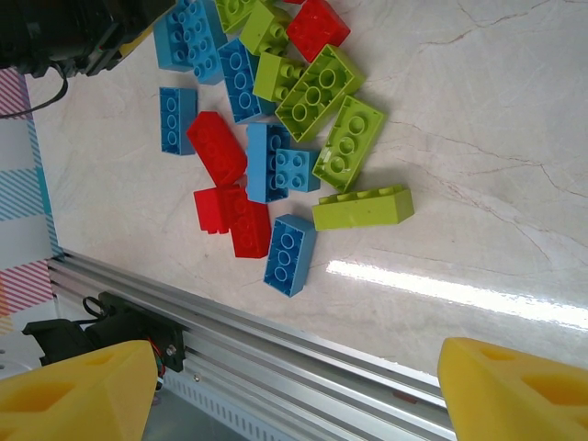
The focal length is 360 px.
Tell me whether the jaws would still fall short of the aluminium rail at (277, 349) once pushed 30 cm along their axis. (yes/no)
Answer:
No.
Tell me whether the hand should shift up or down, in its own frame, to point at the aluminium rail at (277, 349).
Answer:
Down.
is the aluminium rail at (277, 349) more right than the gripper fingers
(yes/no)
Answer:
No.
